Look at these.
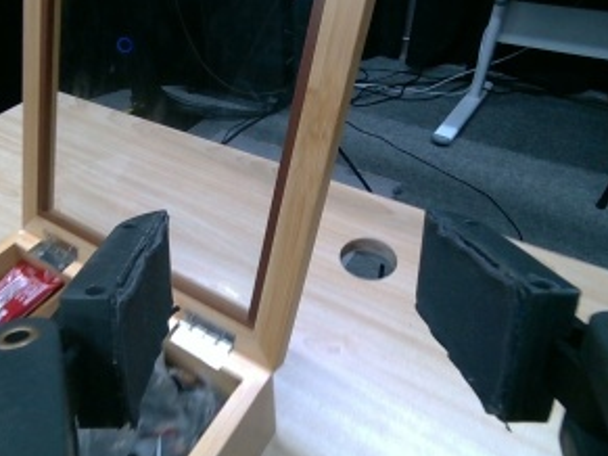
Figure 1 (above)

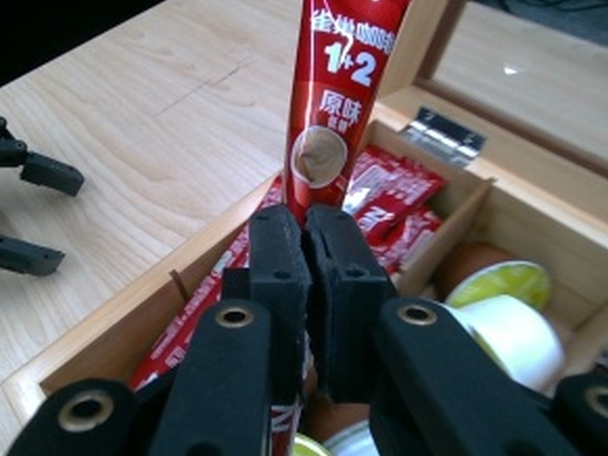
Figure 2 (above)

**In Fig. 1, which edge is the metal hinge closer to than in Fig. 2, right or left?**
left

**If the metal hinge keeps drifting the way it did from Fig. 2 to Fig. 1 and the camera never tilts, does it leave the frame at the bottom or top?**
bottom

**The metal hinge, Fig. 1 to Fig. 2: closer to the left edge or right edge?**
right edge

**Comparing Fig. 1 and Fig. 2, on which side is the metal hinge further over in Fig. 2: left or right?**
right

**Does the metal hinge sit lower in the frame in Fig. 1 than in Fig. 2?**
yes

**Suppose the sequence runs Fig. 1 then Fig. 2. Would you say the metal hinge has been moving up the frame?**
yes

